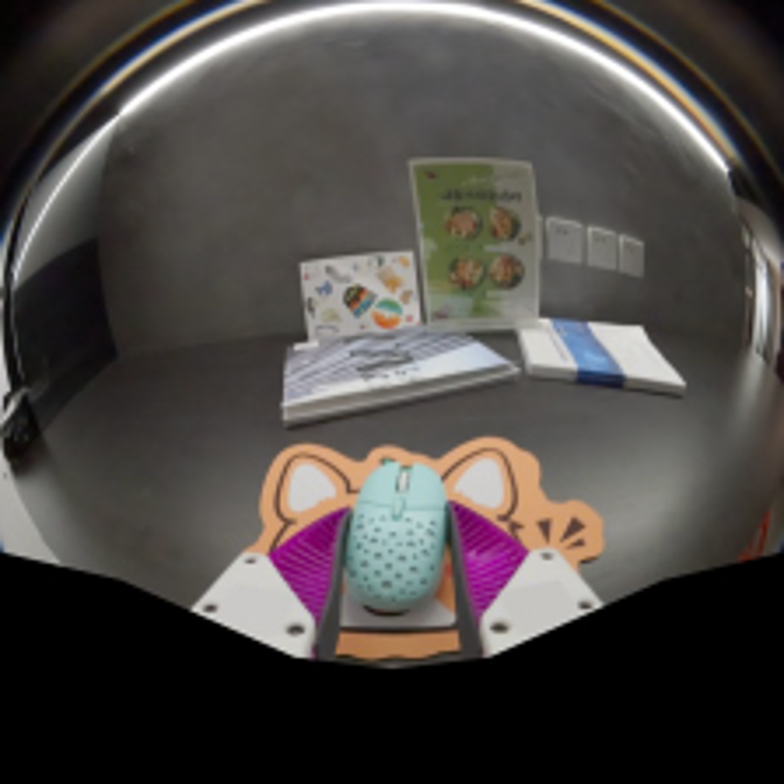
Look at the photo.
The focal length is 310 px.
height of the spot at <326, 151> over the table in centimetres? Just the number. 37.2
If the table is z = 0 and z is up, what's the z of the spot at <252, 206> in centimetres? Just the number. 28.4
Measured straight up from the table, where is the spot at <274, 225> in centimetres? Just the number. 23.3
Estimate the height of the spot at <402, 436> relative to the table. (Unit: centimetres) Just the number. 0.0
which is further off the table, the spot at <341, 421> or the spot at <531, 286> spot at <531, 286>
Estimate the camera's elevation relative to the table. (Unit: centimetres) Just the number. 18.9
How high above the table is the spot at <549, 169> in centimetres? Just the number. 34.5
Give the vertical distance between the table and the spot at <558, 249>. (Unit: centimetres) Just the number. 16.8
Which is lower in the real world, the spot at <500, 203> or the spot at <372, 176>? spot at <500, 203>
